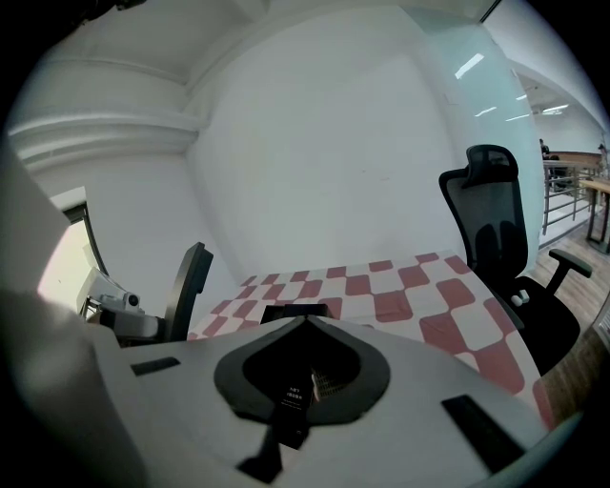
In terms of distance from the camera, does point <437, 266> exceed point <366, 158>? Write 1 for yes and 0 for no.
0
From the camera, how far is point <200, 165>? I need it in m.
Around 1.136 m.
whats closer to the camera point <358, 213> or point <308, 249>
Point <358, 213> is closer.
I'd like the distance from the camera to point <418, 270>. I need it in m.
The depth is 0.321 m.
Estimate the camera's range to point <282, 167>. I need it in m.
The depth is 0.959 m.
